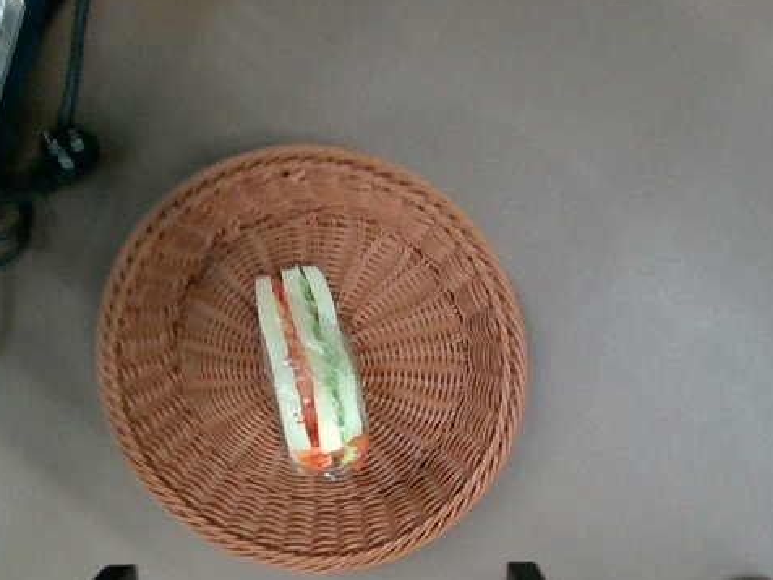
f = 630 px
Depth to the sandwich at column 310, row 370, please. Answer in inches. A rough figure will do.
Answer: 15 in
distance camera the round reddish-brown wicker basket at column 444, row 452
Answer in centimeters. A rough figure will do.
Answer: 46 cm
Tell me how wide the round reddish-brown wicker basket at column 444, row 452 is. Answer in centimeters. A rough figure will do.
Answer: 29 cm
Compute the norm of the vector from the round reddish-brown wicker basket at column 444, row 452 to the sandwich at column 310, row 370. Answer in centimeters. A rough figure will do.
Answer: 14 cm
